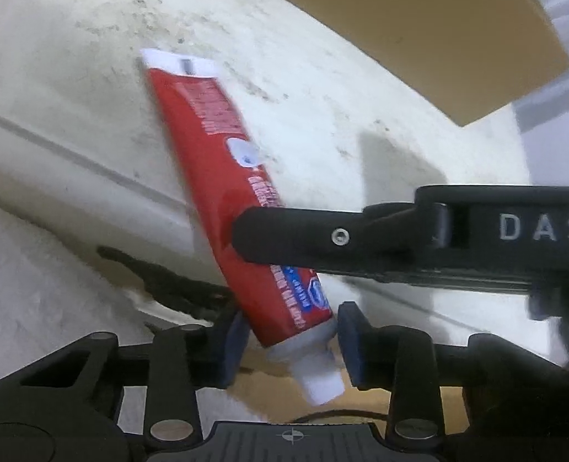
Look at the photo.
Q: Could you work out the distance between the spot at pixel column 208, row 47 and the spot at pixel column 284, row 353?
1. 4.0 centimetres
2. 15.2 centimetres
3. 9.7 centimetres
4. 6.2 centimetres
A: 2
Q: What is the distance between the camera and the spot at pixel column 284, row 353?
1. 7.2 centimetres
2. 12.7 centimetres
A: 2
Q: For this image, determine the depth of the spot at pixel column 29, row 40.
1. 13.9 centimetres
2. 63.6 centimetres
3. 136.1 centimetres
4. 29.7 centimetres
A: 1
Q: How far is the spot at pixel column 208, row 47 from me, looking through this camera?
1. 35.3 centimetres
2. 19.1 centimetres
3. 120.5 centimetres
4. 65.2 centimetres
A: 2
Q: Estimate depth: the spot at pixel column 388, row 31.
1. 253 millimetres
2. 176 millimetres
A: 1
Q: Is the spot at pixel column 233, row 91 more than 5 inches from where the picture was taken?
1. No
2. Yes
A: 2
